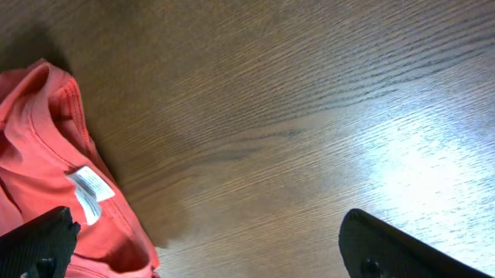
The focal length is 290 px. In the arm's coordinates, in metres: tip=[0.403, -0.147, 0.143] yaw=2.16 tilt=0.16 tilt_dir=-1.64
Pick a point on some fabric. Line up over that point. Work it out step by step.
Fabric: at (1, 166)
Where the gripper would land: (231, 99)
Gap right in the picture ≈ -0.162 m
Gap up in the picture ≈ -0.039 m
Picture right, in the arm's axes = (cos(yaw), sin(yaw)) = (cos(2.16), sin(2.16)) = (-0.556, 0.831)
Picture up, in the arm's axes = (-sin(yaw), cos(yaw)) = (-0.831, -0.556)
Move = gap right × picture right + gap up × picture up = -0.162 × (-0.556, 0.831) + (-0.039) × (-0.831, -0.556) = (0.122, -0.113) m
New position = tip + move = (0.403, -0.147) + (0.122, -0.113) = (0.525, -0.260) m
Length of the move = √(0.122² + (-0.113)²) = 0.166 m
Lined up to begin with (within 0.02 m)? 0.166 ≥ 0.02, so no
